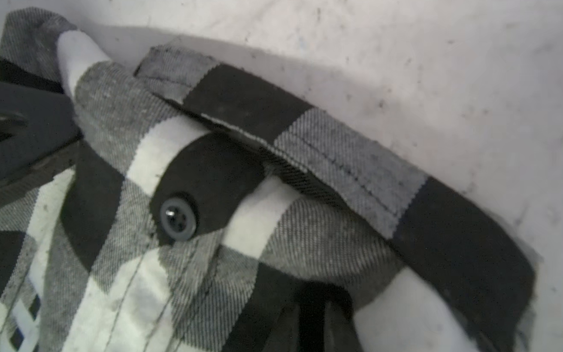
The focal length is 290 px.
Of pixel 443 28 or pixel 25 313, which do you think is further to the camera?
pixel 25 313

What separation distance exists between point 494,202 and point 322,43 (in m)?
0.07

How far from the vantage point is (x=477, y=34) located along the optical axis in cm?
7.6

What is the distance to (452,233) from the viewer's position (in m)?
0.07

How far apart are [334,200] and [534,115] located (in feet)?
0.20

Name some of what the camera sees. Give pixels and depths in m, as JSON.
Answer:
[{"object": "collar", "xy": [347, 164], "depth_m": 0.084}]

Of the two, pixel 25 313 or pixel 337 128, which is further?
pixel 25 313

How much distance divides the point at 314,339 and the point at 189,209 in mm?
53

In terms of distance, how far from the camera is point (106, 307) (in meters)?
0.12

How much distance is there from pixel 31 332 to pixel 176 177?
127 millimetres

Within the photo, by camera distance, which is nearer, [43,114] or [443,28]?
[443,28]

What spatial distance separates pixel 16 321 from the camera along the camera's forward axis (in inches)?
6.45

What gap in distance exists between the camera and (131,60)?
13.4cm

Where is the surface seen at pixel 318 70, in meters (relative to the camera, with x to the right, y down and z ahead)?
(0.013, -0.035, 0.098)

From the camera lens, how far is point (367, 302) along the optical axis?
0.258 ft

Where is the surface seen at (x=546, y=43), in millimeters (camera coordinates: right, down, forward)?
(72, -34, 70)

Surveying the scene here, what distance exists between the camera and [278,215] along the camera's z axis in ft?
0.29

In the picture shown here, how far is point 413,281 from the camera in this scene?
7.4cm
